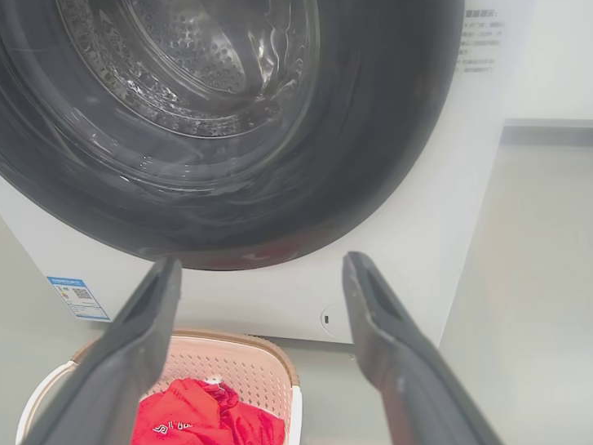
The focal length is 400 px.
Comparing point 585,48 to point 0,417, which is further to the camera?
point 585,48

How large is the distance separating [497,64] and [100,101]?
0.355 m

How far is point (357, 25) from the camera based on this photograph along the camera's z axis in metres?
0.276

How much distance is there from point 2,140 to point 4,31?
96 mm

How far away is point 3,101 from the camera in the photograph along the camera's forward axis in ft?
1.107

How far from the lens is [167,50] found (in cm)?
38.9

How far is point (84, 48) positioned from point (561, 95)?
3.000 feet

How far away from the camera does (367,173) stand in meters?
0.343

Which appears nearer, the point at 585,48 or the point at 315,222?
the point at 315,222

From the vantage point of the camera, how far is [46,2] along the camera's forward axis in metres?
0.331

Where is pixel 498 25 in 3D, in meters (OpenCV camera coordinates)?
(0.136, -0.133, 0.284)

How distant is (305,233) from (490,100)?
7.38 inches

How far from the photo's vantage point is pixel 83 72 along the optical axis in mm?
380

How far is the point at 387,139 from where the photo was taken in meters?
0.318

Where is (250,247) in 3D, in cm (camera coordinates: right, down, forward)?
(-4.8, 2.6, 41.1)

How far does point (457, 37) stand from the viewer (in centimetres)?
26.4
